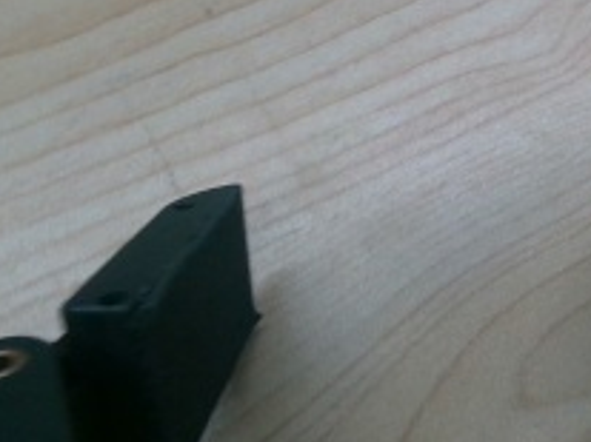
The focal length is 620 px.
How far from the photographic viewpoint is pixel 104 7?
0.470 feet

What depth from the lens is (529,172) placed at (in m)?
0.109

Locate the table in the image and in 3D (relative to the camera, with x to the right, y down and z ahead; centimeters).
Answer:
(452, 61), at (3.2, -3.3, 12.3)

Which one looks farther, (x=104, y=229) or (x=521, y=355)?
(x=104, y=229)

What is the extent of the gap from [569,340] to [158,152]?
82 mm

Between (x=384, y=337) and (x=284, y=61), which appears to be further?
(x=284, y=61)

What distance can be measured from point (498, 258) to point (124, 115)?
0.253ft

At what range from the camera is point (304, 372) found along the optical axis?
10.0 cm

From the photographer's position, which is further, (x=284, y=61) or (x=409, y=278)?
(x=284, y=61)

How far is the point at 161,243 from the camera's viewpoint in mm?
77

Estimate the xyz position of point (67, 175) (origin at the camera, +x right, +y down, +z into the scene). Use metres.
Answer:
(-0.041, -0.008, 0.124)

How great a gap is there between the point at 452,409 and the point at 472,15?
8.2 centimetres

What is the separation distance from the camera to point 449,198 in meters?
0.109

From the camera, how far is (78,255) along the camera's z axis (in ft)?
0.378

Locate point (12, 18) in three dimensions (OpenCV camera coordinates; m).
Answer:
(-0.059, -0.043, 0.145)

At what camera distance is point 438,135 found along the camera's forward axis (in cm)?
11.5

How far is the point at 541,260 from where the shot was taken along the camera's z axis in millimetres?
101
